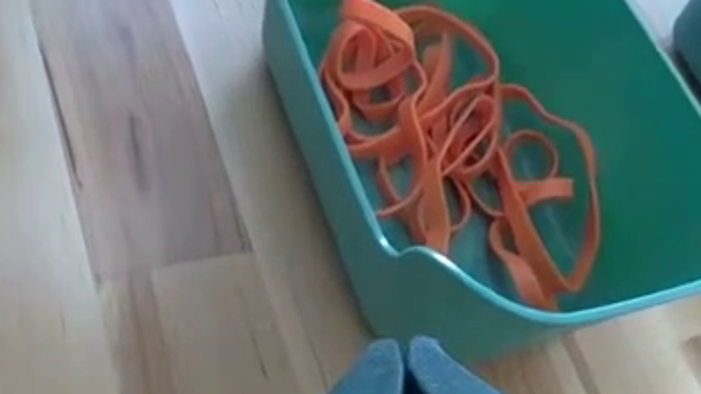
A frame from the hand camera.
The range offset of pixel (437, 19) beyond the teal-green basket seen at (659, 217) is 4 cm.
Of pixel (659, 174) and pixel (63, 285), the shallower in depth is pixel (63, 285).
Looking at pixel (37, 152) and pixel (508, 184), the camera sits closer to pixel (37, 152).
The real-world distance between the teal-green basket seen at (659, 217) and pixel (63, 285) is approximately 17 cm.
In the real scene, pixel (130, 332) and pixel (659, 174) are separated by 16 cm, point to point.
